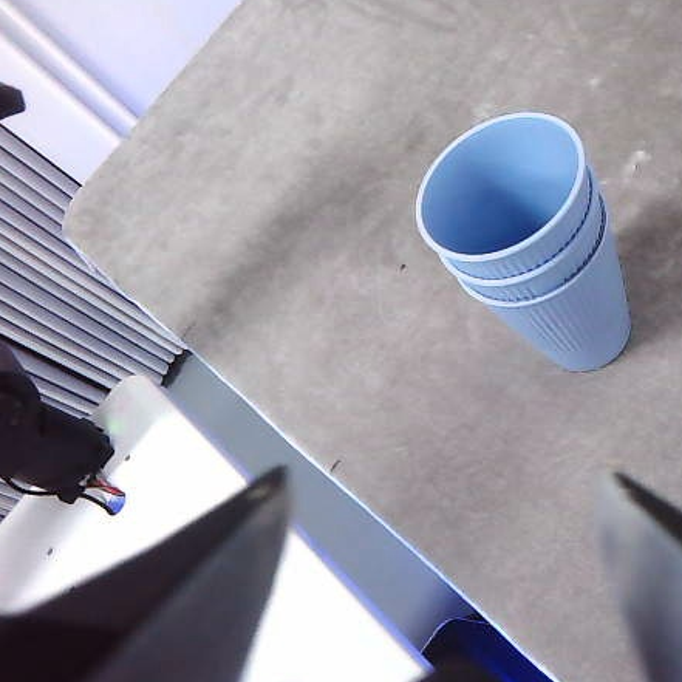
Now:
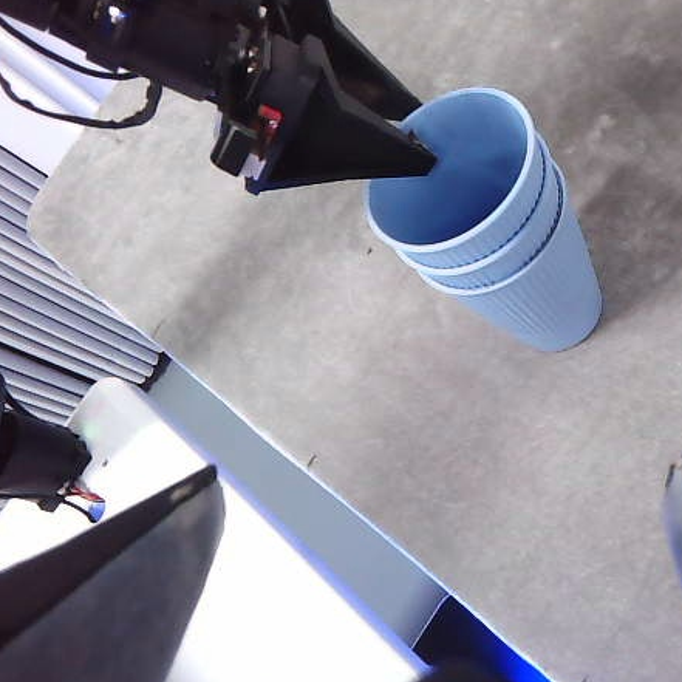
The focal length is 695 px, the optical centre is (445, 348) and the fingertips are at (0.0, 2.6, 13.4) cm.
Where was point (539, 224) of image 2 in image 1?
[583, 243]
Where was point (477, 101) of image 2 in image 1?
[529, 125]
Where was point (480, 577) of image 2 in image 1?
[498, 587]
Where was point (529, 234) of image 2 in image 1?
[573, 252]
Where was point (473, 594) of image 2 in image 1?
[492, 603]
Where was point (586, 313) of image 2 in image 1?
[615, 335]
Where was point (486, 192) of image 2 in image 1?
[534, 210]
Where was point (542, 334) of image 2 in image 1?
[572, 352]
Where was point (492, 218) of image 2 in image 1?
[541, 233]
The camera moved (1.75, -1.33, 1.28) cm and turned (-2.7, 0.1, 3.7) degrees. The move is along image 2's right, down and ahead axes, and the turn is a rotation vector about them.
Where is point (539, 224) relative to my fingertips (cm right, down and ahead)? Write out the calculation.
Same point in image 1: (583, 243)
Lens distortion: small
With the camera's turn undone = (583, 243) rotated by (2.7, -0.1, -3.7) degrees = (575, 201)
Parallax in x = 575 - 539 = 36 px
Pixels from centre = 575 - 445 = 130 px
Depth = (focal length · move right - pixels from centre · move ahead) / parallax = (695 · 1.75 - 130 · 1.28) / 36 = (1216.25 - 166.4) / 36 = 1049.85 / 36 = 29.2 cm
Right of the camera = (x - centre x) · depth / focal length = (539 - 445) · 29.2 / 695 = 3.9 cm
Down from the camera = (y - centre y) · depth / focal length = (224 - 348) · 29.2 / 695 = -5.2 cm
From the fingertips = (right, down, depth) - fingertips = (3.9, -5.2, 29.2) - (0.0, 2.6, 13.4) = (3.9, -7.8, 15.8) cm
Between the fingers? no
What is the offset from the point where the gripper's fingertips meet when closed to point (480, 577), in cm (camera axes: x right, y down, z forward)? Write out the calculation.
Same point in image 1: (498, 587)
Lens distortion: small
With the camera's turn undone = (498, 587) rotated by (2.7, -0.1, -3.7) degrees = (510, 547)
Parallax in x = 510 - 480 = 30 px
Pixels from centre = 510 - 445 = 65 px
Depth = (focal length · move right - pixels from centre · move ahead) / parallax = (695 · 1.75 - 65 · 1.28) / 30 = (1216.25 - 83.2) / 30 = 1133.05 / 30 = 37.8 cm
Right of the camera = (x - centre x) · depth / focal length = (480 - 445) · 37.8 / 695 = 1.9 cm
Down from the camera = (y - centre y) · depth / focal length = (577 - 348) · 37.8 / 695 = 12.5 cm
From the fingertips = (right, down, depth) - fingertips = (1.9, 12.5, 37.8) - (0.0, 2.6, 13.4) = (1.9, 9.9, 24.4) cm
Between the fingers? no
